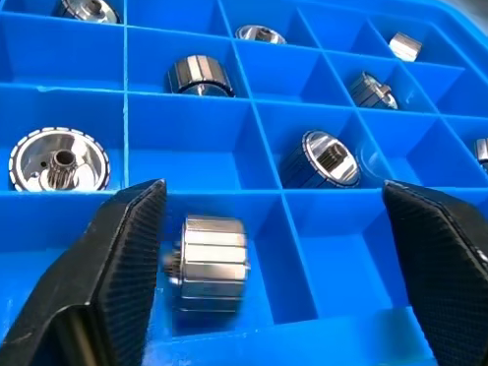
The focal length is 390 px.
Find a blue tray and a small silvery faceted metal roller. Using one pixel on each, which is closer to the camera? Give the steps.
Blue tray: pixel (326, 321), depth ~ 9.7 cm
Small silvery faceted metal roller: pixel (321, 161), depth ~ 17.5 cm
Compare the depths: 9.7 < 17.5
Closer: blue tray
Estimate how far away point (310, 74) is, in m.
0.234
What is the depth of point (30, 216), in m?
0.123
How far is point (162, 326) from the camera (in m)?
0.133
